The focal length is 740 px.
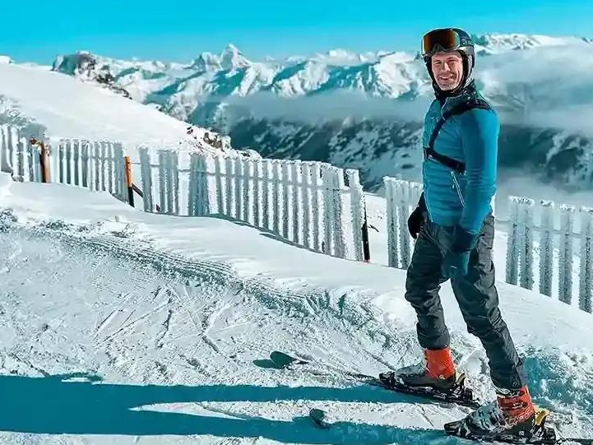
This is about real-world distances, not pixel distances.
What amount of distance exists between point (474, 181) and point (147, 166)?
10.7m

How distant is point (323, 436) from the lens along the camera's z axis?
4123mm

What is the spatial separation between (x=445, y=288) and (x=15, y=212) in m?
7.07

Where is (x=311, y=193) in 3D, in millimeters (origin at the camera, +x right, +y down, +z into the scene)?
(227, -410, 10571)

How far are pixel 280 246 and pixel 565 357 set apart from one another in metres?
4.91

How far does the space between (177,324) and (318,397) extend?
1.91 m

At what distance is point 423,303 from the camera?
14.6 ft

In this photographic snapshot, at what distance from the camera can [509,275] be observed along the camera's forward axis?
26.1 ft

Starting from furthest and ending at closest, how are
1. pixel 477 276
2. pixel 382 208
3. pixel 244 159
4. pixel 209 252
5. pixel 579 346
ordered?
pixel 382 208 → pixel 244 159 → pixel 209 252 → pixel 579 346 → pixel 477 276

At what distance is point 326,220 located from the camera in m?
10.3

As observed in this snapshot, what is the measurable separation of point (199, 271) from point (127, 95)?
43013mm

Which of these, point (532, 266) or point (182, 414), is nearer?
point (182, 414)

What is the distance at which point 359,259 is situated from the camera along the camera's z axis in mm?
9827

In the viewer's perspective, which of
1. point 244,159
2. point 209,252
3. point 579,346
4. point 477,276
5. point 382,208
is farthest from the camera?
point 382,208

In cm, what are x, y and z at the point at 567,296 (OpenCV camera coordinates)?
(277, 76, 734)

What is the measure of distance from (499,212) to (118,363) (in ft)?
14.6

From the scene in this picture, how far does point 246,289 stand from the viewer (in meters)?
7.10

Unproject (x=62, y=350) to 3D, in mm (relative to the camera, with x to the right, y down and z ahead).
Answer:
(-1645, 908, 5634)

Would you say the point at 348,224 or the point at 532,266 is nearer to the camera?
the point at 532,266

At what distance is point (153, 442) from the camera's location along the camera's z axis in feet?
13.5

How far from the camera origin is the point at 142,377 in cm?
505

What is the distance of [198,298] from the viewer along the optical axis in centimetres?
693
